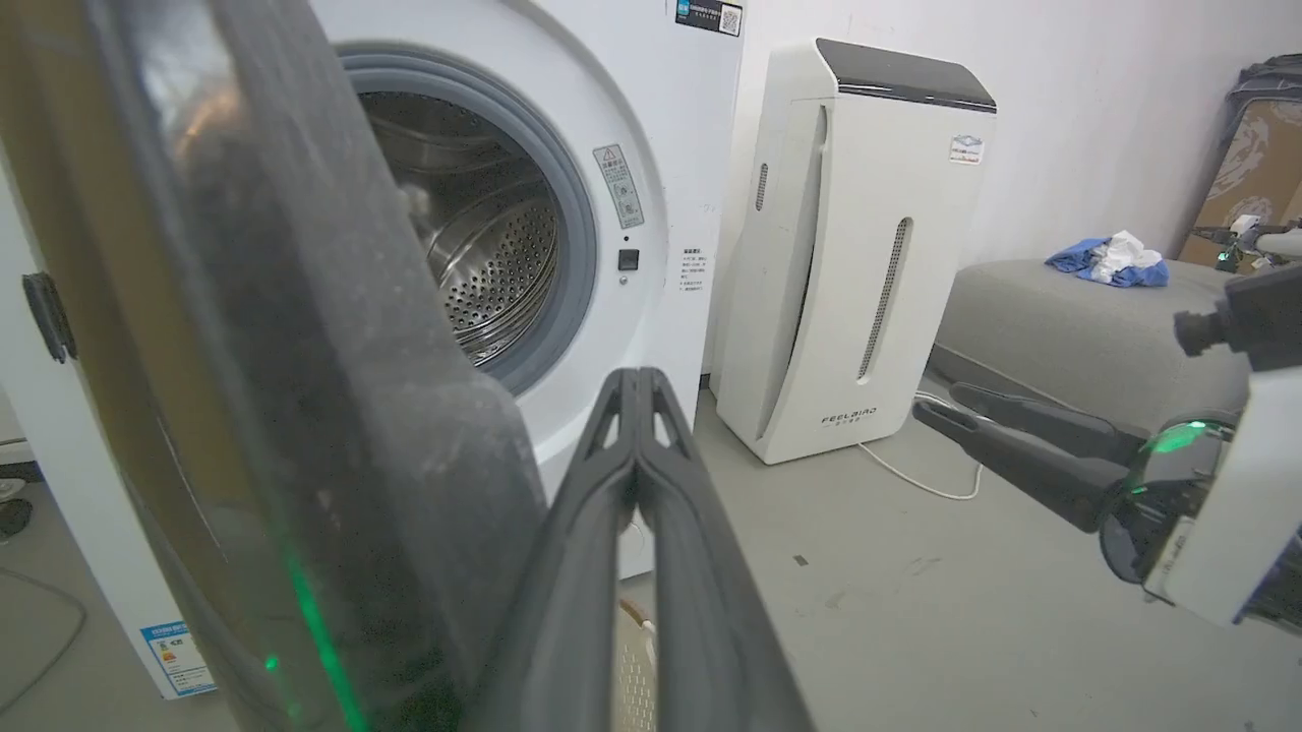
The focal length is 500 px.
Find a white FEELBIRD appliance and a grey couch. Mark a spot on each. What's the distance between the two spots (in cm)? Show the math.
White FEELBIRD appliance: at (866, 253), depth ≈ 82.7 cm
Grey couch: at (1067, 324), depth ≈ 103.0 cm
Difference in the image plane ≈ 54.1 cm
Depth difference = 103.0 - 82.7 = 20.3 cm
Total distance = √(difference in the image plane² + depth difference²) = √(54.1² + 20.3²) = 57.8 cm
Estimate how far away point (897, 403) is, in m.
1.051
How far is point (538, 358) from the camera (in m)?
0.526
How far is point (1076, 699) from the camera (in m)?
0.600
